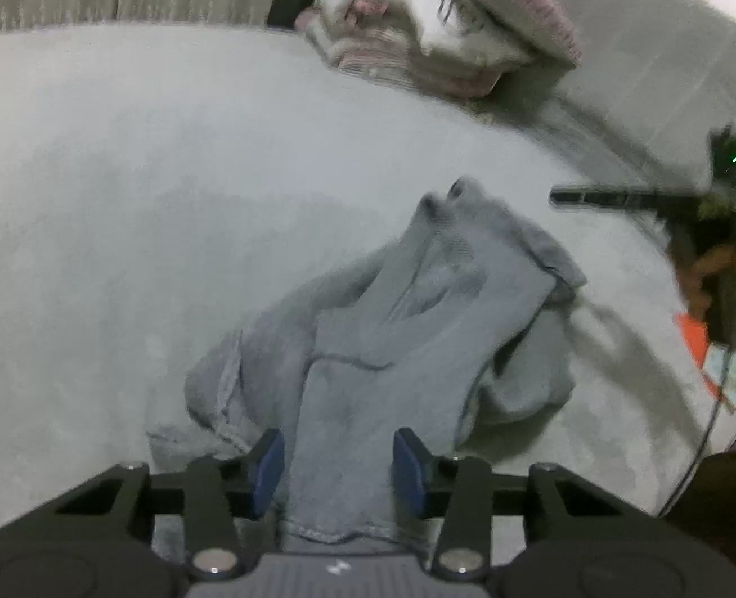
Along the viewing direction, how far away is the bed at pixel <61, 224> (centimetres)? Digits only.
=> 25.5
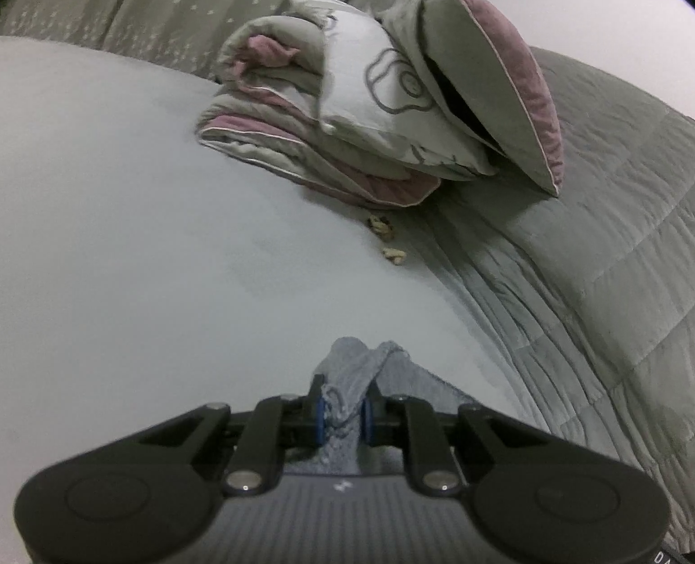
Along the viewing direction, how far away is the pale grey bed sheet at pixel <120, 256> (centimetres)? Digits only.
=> 21.5
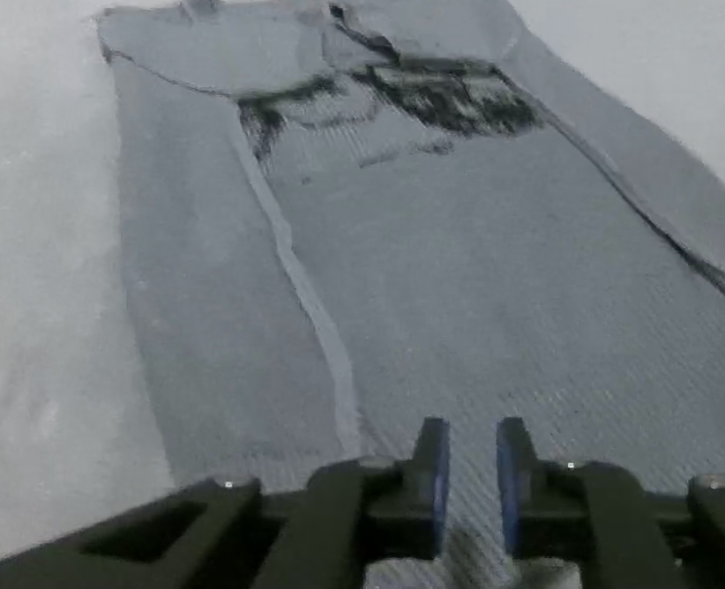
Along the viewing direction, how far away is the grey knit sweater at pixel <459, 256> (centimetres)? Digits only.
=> 26.5
